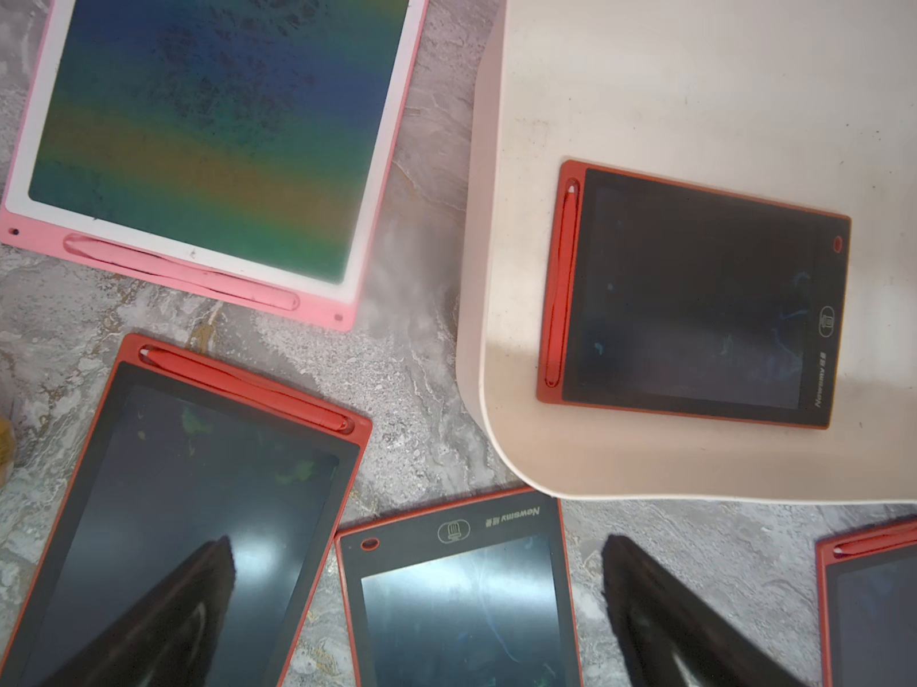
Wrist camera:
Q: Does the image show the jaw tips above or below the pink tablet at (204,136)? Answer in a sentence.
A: In the image, the jaw tips are below the pink tablet at (204,136).
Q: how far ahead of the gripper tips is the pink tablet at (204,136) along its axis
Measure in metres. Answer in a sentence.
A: For the fingertips to be even with the pink tablet at (204,136), the arm must advance 0.177 m.
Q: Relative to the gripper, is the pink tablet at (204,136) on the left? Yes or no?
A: yes
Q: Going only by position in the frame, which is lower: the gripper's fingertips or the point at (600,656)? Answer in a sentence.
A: In the frame, the point at (600,656) appears lower than the gripper's fingertips.
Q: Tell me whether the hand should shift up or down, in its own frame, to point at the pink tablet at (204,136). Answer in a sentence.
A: In the gripper frame, the vertical direction toward the pink tablet at (204,136) is up.
